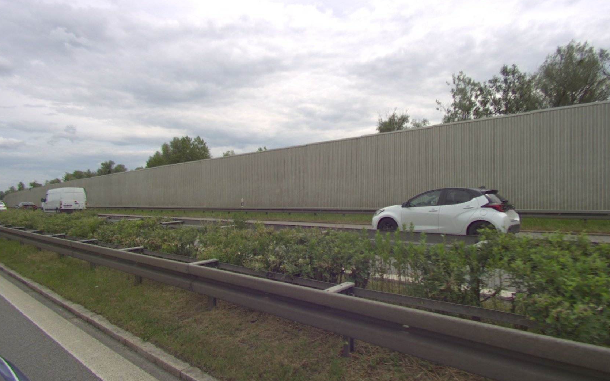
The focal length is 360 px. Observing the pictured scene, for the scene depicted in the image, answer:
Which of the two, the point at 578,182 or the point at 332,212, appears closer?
the point at 578,182

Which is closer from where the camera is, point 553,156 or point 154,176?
point 553,156

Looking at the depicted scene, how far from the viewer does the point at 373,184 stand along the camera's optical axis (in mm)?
19419

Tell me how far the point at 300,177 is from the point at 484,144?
10832mm

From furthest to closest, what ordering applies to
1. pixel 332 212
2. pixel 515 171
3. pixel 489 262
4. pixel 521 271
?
1. pixel 332 212
2. pixel 515 171
3. pixel 489 262
4. pixel 521 271

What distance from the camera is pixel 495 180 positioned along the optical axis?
1544 cm

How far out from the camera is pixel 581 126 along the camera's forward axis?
44.4 ft

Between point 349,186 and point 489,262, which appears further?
point 349,186

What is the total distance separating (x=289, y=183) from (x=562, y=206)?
56.1 ft

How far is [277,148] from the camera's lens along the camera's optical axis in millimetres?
24214

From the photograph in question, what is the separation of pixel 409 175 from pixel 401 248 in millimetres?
15353

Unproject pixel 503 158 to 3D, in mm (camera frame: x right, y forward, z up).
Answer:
(8292, 15231, 1306)

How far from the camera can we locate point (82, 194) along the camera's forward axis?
1175 inches

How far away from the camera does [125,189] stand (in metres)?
41.6

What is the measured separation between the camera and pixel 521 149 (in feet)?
48.6

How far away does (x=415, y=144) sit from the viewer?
17.8m

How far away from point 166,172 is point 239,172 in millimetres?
11177

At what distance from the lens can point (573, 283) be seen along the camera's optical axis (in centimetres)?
230

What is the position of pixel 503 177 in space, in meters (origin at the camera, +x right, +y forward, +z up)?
(8.32, 15.25, 0.53)

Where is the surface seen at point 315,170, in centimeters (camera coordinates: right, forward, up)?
(61, 2214, 121)

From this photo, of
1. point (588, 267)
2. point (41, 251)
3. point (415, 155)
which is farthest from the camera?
point (415, 155)

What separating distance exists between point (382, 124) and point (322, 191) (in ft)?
93.0

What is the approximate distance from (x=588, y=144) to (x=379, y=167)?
873 centimetres
